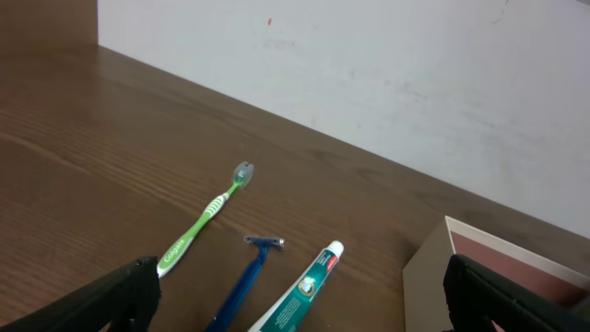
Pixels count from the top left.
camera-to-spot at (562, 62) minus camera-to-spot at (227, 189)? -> About 9.1 cm.
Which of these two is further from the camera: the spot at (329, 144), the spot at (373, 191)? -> The spot at (329, 144).
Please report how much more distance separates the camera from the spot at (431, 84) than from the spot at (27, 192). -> About 24.7 cm.
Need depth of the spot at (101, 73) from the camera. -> About 54.4 cm.
